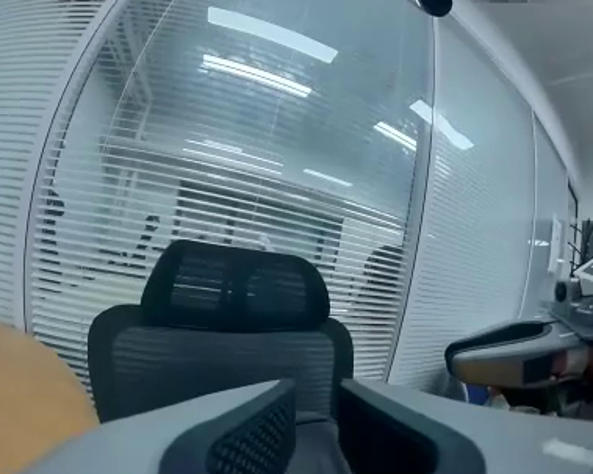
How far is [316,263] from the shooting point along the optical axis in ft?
2.03

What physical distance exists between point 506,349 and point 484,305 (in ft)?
3.57

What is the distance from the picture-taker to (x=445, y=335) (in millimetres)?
780

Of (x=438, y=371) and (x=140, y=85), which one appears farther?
(x=438, y=371)

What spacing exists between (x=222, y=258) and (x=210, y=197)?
0.527 ft

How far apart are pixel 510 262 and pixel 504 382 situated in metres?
1.32

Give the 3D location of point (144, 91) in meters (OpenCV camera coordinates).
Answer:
(-0.360, -0.356, 0.481)

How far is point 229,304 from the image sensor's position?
1.414 ft

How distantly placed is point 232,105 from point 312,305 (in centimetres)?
51.6

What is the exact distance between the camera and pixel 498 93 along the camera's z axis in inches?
38.01

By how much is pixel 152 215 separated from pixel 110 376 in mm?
337

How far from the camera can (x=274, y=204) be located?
1.925 feet

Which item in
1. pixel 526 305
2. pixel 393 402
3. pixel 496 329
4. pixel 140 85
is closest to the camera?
pixel 393 402

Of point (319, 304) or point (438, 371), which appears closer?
point (319, 304)

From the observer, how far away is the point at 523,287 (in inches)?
42.05

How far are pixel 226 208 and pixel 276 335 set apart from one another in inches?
12.19

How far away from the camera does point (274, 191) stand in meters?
0.59

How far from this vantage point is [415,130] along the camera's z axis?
2.424ft

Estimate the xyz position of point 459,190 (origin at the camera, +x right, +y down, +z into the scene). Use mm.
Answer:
(626, -199, 805)

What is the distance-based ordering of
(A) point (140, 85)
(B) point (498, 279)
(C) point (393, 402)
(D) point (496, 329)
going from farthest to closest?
(B) point (498, 279), (A) point (140, 85), (D) point (496, 329), (C) point (393, 402)

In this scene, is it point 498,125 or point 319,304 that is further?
point 498,125

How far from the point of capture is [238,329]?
1.407 feet

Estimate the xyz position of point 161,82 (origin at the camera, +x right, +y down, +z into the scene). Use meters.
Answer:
(-0.325, -0.383, 0.494)
